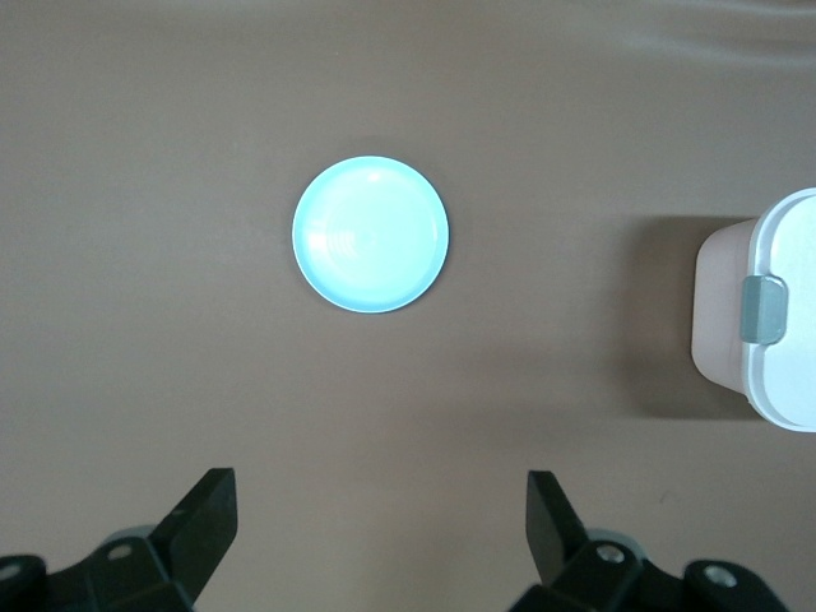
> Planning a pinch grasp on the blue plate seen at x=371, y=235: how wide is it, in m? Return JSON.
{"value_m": 0.187}
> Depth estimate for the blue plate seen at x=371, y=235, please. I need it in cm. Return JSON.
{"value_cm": 59.8}
